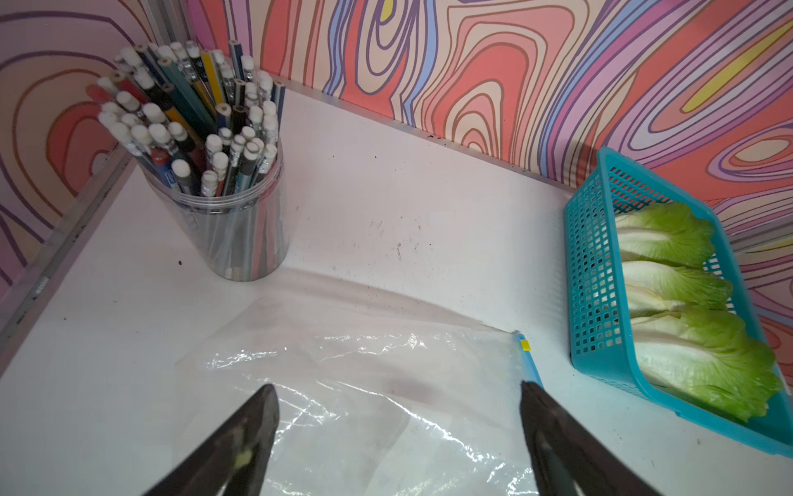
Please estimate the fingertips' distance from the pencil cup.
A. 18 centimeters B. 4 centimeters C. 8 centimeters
A.
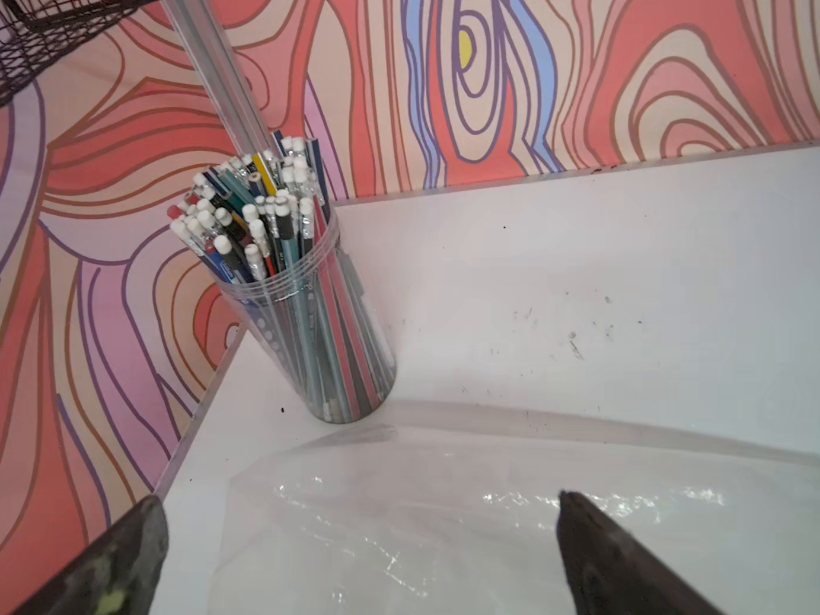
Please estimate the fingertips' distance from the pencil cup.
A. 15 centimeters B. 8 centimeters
A.
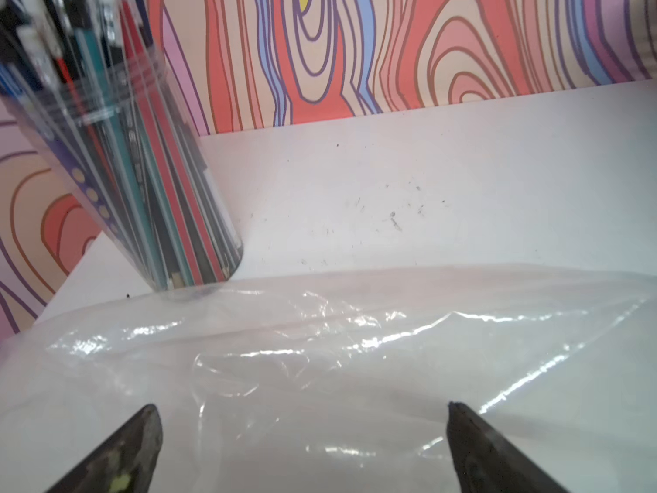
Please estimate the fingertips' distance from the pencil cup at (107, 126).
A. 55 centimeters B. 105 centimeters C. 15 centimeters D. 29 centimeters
C.
